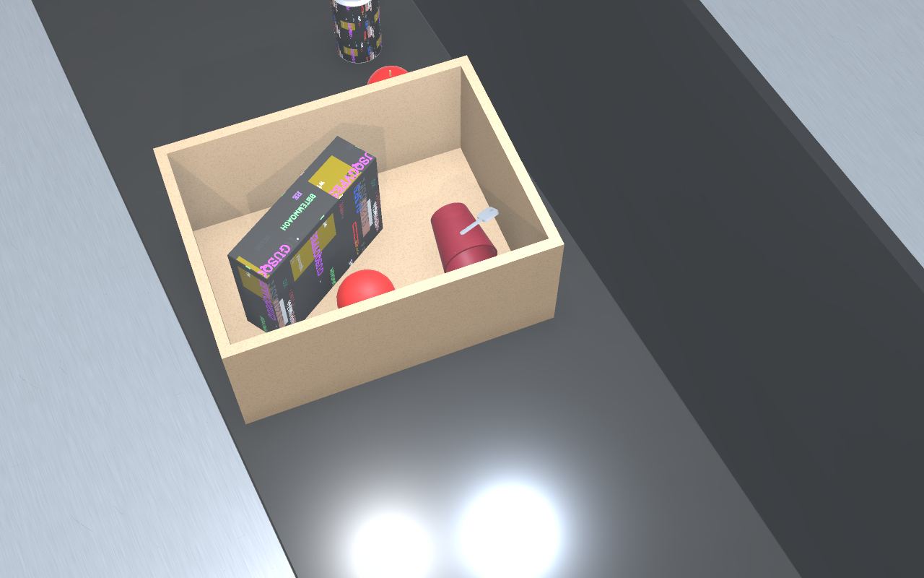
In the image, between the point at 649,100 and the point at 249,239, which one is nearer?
the point at 249,239

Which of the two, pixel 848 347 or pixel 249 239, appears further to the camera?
pixel 848 347

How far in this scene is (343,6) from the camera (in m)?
1.619

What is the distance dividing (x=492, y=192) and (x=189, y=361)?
876mm

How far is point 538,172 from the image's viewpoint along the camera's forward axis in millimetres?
2271

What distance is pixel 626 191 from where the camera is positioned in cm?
193.3

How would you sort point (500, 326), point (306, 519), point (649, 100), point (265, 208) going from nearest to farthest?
point (306, 519) → point (500, 326) → point (265, 208) → point (649, 100)

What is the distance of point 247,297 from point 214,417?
2.488 ft

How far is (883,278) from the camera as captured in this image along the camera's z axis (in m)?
1.370

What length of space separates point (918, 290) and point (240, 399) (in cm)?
76.4

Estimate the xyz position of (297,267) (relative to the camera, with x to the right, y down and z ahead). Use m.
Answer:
(-0.192, -0.025, 1.404)

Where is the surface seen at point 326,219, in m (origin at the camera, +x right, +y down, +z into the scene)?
(-0.158, -0.081, 1.406)

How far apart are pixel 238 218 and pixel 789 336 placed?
2.473ft

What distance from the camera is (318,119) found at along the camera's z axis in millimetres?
1478

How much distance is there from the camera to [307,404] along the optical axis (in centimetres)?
144.7

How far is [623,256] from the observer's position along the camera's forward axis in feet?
6.751

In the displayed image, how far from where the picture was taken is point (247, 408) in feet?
4.602
